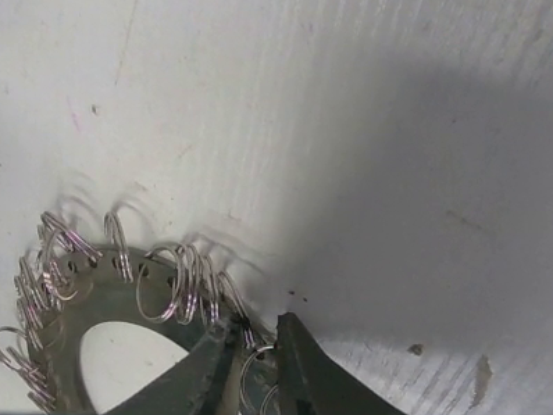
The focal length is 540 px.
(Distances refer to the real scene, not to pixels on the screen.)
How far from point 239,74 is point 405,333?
0.07 m

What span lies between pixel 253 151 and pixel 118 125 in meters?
0.04

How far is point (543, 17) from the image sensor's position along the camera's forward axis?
0.10 meters

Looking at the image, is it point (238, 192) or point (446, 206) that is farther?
point (238, 192)

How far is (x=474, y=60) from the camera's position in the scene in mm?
104

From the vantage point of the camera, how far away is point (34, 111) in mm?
171

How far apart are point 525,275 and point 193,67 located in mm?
90

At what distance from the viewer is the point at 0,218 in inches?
7.95

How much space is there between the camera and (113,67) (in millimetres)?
148

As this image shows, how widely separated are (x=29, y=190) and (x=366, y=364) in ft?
0.42

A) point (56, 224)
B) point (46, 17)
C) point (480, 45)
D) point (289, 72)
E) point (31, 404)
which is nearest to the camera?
point (480, 45)

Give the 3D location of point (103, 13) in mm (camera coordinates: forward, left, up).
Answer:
(143, 45, 50)

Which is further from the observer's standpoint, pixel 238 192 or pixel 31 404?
pixel 31 404

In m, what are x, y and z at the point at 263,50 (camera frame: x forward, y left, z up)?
(0.125, 0.003, 0.035)

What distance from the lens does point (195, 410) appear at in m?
0.08

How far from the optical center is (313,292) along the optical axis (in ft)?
0.46

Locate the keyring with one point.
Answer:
(103, 294)

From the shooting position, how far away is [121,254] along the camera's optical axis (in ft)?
0.56
